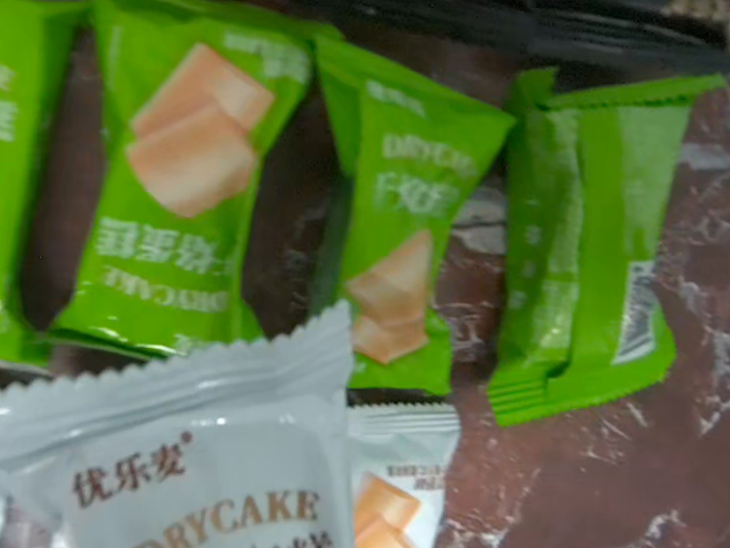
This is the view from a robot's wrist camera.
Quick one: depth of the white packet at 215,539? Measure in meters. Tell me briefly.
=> Looks like 0.073 m.
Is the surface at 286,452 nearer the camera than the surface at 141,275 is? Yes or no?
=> Yes
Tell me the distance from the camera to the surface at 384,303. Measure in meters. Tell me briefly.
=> It's 0.131 m away.
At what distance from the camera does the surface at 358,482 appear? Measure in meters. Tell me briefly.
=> The camera is 0.145 m from the surface at 358,482.
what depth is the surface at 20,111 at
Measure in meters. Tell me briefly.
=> The depth is 0.109 m.
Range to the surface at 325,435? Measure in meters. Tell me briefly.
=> Depth: 0.084 m.
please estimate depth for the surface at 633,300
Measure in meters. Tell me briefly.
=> Approximately 0.157 m.
